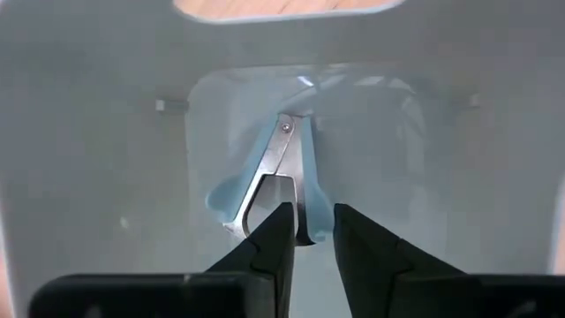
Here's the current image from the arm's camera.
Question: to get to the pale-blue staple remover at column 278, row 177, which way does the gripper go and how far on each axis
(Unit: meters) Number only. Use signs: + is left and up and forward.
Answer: (0.013, 0.009, 0.013)

